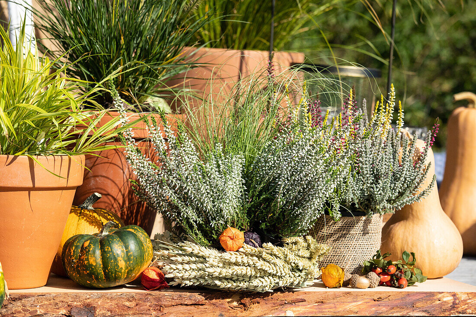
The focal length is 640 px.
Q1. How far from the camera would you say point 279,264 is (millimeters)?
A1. 857 millimeters.

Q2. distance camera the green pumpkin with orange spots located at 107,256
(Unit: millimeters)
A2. Maybe 843 millimeters.

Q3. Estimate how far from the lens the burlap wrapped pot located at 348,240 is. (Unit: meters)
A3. The camera is 0.949 meters from the burlap wrapped pot located at 348,240.

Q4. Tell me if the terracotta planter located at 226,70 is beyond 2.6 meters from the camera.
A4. No

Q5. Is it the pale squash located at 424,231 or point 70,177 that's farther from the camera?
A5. The pale squash located at 424,231 is farther.

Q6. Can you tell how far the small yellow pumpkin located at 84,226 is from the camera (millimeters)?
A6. I'd say 931 millimeters.

